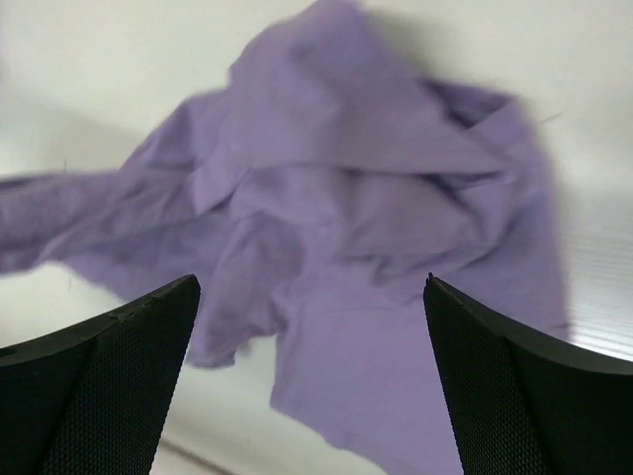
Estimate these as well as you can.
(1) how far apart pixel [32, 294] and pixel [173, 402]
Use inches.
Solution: 9.5 inches
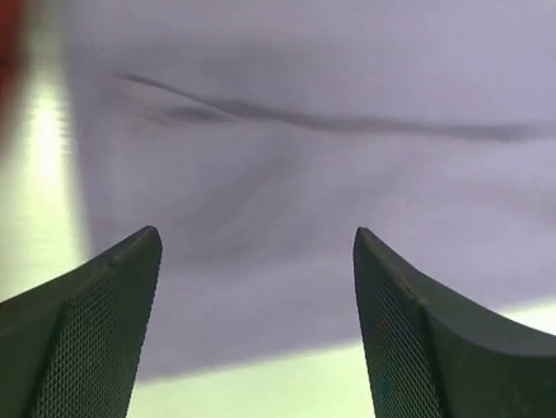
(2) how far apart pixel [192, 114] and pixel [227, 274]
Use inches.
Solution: 3.2 inches
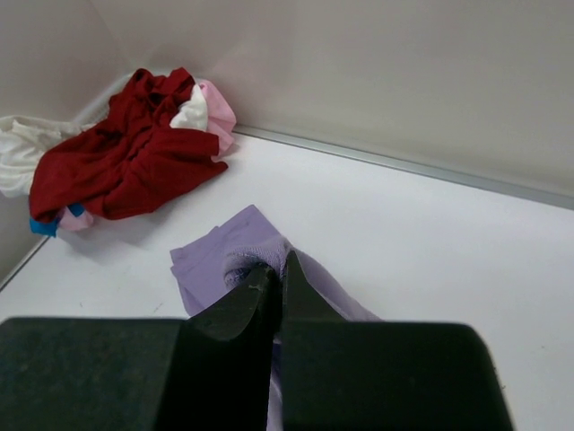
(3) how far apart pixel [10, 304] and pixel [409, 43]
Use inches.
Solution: 31.4 inches
